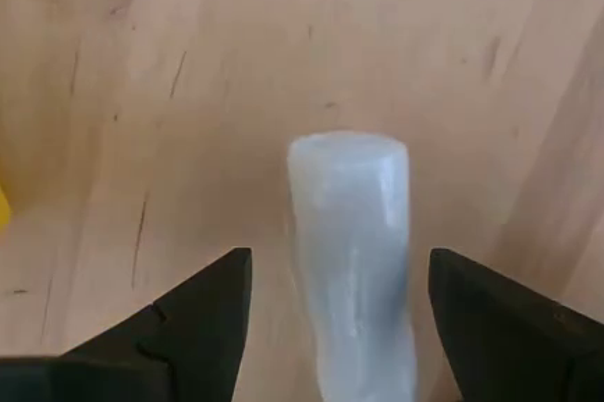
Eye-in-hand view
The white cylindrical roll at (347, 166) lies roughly 28 mm from the fingertips.
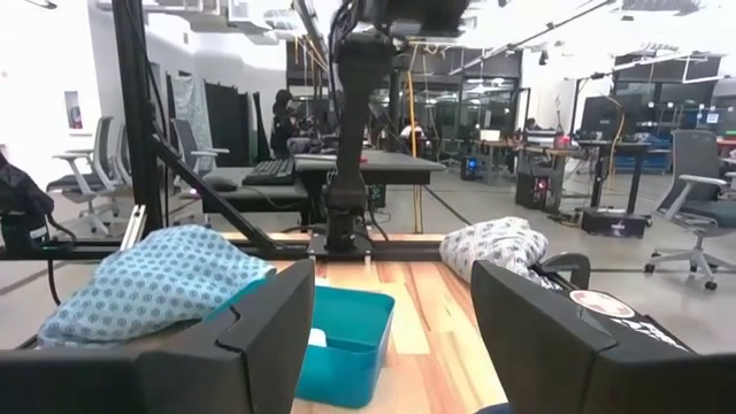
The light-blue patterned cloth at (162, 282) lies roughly 428 mm from the fingertips.
